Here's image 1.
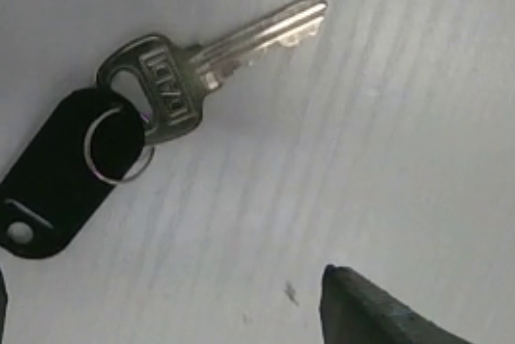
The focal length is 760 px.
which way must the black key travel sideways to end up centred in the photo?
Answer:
right
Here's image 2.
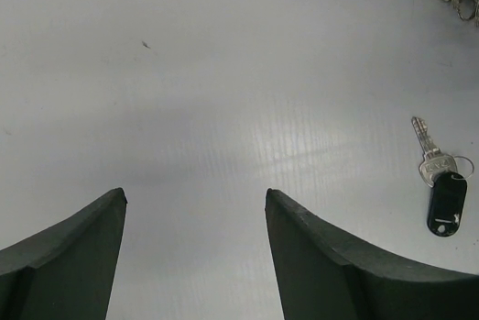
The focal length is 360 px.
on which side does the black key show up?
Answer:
right
